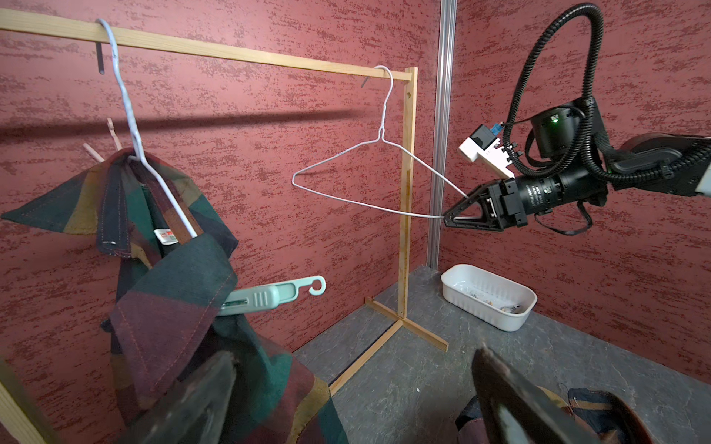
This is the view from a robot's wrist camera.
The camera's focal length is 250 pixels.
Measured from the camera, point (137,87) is 35.6 cm away.
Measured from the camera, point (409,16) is 67.4 cm away.
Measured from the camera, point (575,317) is 71.2 cm away.
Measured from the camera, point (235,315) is 16.7 cm away.
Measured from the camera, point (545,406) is 6.5 cm away.
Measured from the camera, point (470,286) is 86.6 cm away.
